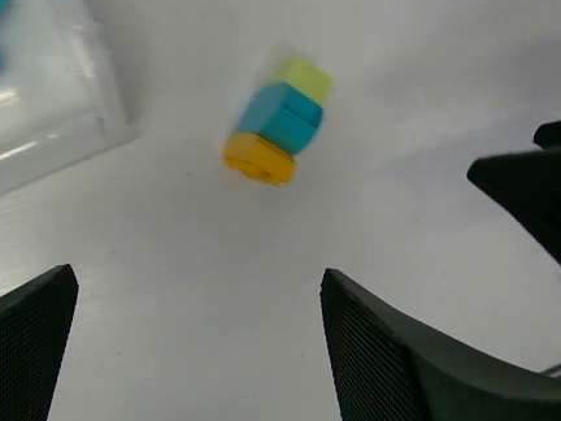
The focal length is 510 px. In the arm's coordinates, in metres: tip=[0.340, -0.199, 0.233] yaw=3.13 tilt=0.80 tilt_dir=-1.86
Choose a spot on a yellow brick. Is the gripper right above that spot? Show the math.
Yellow brick: pixel (253, 156)
Spot straight below the gripper: (124, 203)
Offset right in the picture ~ 0.074 m
Offset up in the picture ~ 0.034 m
Picture right, in the arm's axes = (cos(yaw), sin(yaw)) = (cos(3.13), sin(3.13)) = (-1.000, 0.012)
Picture up, in the arm's axes = (-sin(yaw), cos(yaw)) = (-0.012, -1.000)
Move = offset right * picture right + offset up * picture up = 0.074 * (-1.000, 0.012) + 0.034 * (-0.012, -1.000) = (-0.074, -0.033) m
Target = tip + move = (0.340, -0.199) + (-0.074, -0.033) = (0.266, -0.232) m
Distance to move = sqrt((-0.074)**2 + (-0.033)**2) = 0.081 m
Lined up (within 0.02 m)? 0.081 >= 0.02, so no
